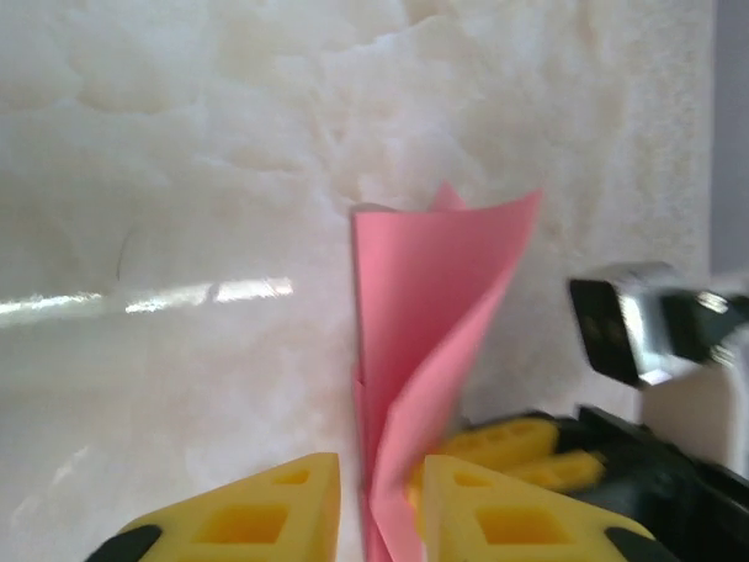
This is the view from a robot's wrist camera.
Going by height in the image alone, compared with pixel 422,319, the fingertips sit lower.
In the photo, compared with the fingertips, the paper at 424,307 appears higher.
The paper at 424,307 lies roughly 0.10m from the fingertips.
